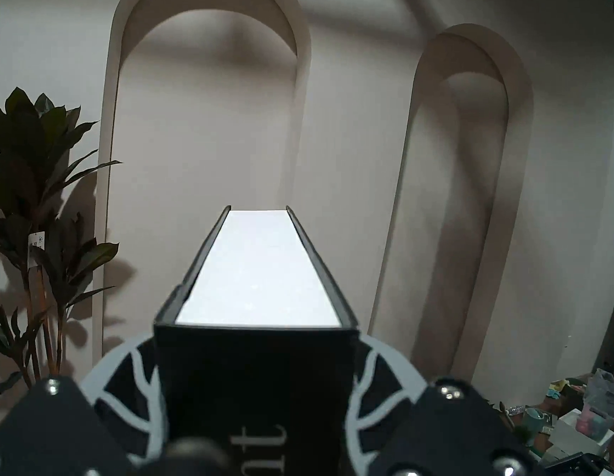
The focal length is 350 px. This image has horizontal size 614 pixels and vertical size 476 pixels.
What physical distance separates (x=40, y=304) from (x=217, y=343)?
1.473 m

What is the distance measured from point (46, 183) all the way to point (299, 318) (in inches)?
53.10

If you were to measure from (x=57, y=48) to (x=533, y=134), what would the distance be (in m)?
2.282

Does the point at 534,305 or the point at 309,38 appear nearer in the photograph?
the point at 309,38

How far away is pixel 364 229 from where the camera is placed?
1616 mm

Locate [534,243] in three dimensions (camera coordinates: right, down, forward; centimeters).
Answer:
(131.6, 3.4, 197.7)

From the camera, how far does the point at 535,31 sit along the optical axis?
66.67 inches

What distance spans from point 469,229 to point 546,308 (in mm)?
759

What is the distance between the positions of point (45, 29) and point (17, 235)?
0.778 meters

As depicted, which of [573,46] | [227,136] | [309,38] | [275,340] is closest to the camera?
[275,340]

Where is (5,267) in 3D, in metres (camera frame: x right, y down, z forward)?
(-1.210, 0.131, 1.164)

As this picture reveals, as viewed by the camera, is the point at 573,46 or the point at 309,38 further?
the point at 573,46

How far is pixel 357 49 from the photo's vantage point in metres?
1.421

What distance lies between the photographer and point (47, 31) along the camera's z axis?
3.366 ft

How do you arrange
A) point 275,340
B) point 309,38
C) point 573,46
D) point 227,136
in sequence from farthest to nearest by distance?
1. point 573,46
2. point 227,136
3. point 309,38
4. point 275,340

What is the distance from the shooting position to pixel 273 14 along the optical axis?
57.22 inches

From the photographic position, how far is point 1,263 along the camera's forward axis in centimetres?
115.6

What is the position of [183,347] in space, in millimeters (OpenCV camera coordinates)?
(-28, 26, 77)

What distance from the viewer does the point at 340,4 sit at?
53.35 inches

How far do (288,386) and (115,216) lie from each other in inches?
63.44

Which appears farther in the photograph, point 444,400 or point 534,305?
point 534,305

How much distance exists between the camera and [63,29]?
41.16 inches

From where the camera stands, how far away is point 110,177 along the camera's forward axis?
1.398 m
